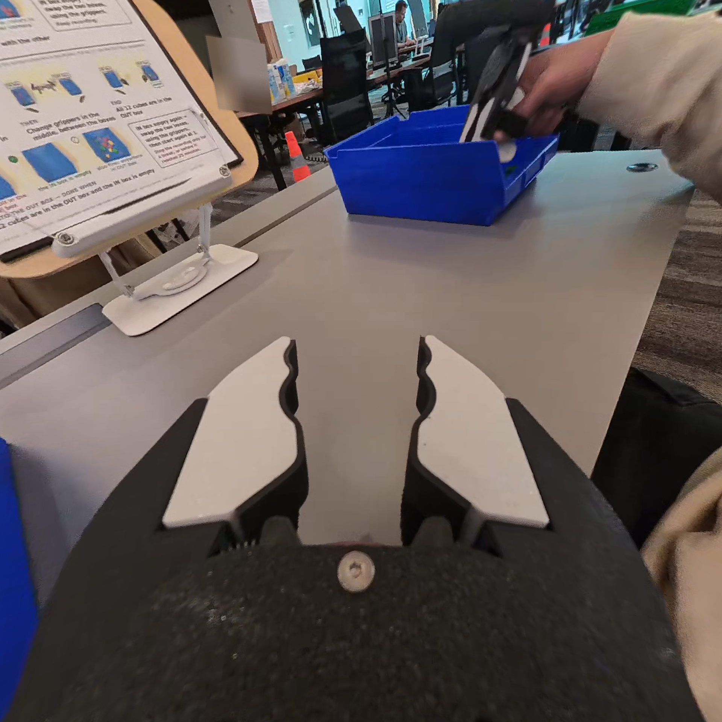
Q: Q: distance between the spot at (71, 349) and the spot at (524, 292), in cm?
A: Around 58.2cm.
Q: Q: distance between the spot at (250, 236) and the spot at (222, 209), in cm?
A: Around 350.9cm.
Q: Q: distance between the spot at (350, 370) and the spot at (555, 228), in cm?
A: Around 31.9cm.
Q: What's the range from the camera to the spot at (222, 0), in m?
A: Roughly 4.747m from the viewpoint.
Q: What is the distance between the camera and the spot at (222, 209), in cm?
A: Maybe 345.6cm.
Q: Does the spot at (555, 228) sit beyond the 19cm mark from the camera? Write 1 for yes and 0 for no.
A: 1
